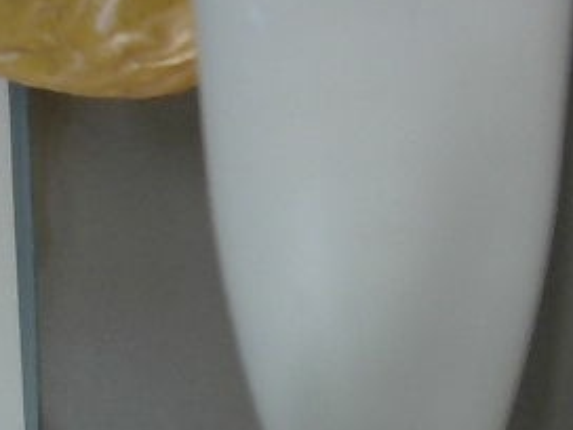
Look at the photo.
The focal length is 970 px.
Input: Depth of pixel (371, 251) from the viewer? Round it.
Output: That's 11 centimeters.
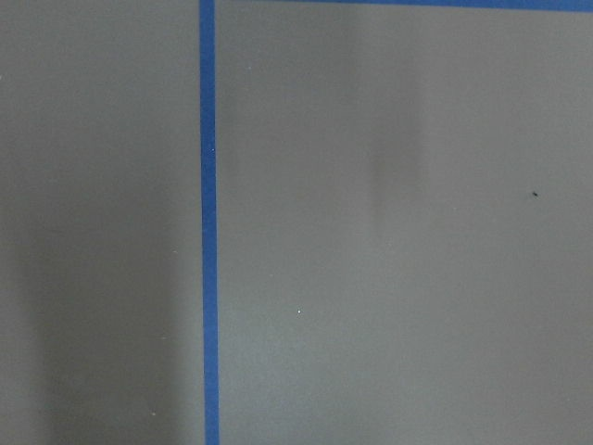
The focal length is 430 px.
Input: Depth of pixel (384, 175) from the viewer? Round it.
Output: That's 30 centimeters.
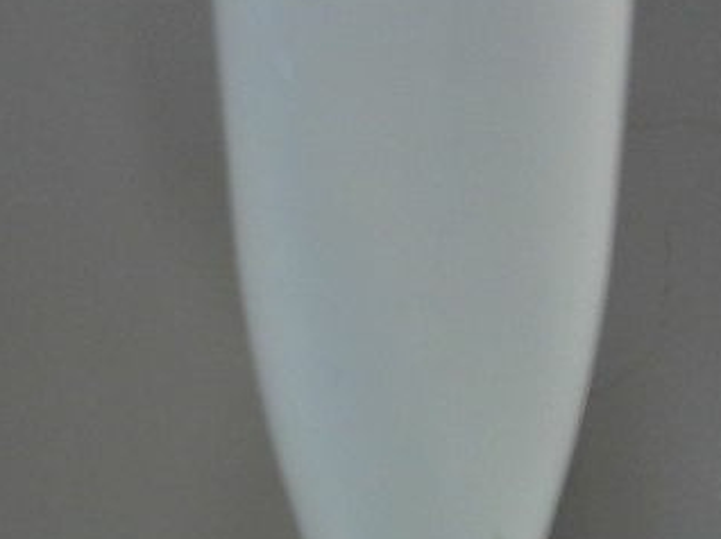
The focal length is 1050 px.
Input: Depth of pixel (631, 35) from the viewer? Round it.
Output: That's 29 centimeters.
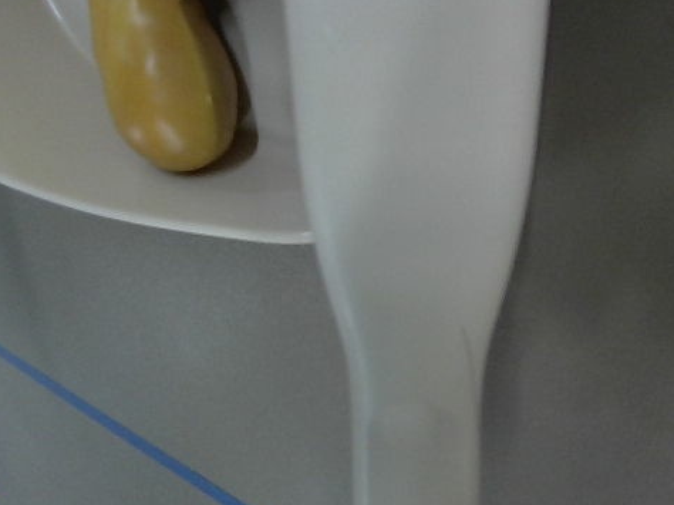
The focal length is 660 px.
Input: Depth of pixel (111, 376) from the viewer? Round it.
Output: That's 33 centimeters.
